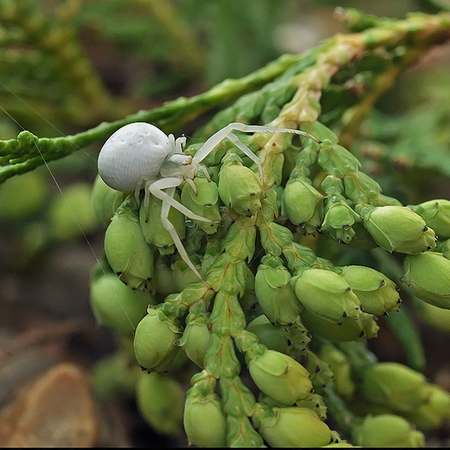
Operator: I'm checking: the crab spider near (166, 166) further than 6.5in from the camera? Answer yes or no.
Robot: no
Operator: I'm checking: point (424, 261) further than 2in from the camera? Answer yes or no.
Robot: yes
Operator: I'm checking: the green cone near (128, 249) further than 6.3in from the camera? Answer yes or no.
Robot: no
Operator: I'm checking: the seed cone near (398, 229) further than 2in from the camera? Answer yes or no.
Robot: yes
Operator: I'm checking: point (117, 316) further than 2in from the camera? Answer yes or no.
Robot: yes
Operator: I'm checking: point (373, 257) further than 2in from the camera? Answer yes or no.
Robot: yes
